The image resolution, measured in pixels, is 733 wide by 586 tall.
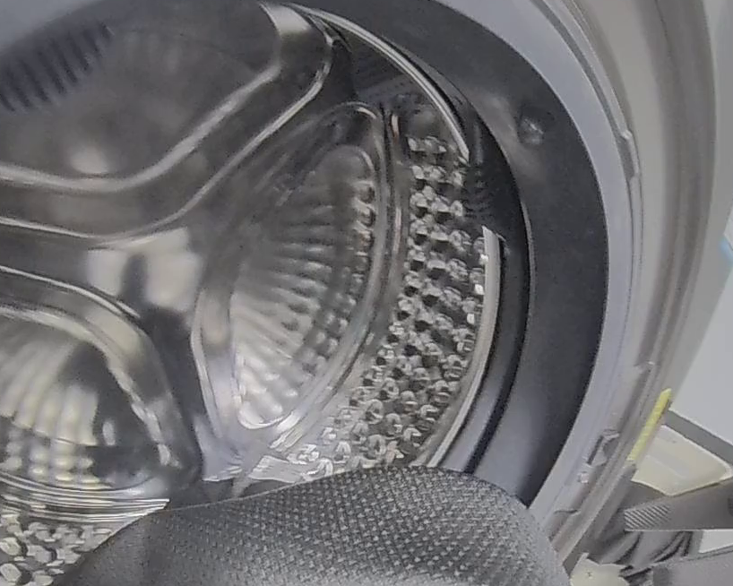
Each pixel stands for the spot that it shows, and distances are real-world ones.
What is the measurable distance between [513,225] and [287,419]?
369 mm

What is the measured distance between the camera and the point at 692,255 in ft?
0.770

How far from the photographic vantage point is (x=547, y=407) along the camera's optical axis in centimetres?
24.0

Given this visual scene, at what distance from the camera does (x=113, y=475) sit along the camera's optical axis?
0.403 metres

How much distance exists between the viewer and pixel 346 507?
0.084 m

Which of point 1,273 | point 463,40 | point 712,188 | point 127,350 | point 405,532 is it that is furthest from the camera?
point 127,350

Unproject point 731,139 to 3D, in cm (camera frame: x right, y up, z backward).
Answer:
(19.8, 9.2, -21.7)

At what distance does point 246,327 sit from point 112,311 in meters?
0.131

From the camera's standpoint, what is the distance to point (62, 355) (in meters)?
0.347

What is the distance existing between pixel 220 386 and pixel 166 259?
0.140 m

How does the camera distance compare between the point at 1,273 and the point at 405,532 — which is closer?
the point at 405,532

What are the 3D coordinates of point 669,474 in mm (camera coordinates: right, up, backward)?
(581, -318, -744)

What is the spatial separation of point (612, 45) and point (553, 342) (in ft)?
0.467

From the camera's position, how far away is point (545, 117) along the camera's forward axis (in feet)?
0.479

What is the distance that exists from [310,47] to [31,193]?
25.4 centimetres

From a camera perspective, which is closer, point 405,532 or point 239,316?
point 405,532

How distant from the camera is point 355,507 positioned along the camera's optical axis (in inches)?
3.31

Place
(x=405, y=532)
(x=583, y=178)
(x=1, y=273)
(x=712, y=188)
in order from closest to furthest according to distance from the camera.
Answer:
(x=405, y=532), (x=583, y=178), (x=712, y=188), (x=1, y=273)

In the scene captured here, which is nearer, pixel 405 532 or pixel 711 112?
pixel 405 532

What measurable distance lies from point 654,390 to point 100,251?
1.340 feet

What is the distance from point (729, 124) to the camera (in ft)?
0.687

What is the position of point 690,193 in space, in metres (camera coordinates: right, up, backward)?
(0.163, 0.056, -0.212)

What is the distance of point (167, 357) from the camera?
1.273ft
